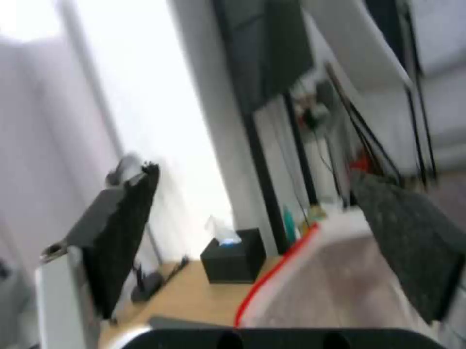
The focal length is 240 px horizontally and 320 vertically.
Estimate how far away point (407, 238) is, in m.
0.085
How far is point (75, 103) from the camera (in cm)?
112.2
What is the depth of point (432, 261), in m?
0.075
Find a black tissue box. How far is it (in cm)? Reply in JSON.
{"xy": [235, 259], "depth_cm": 78.9}
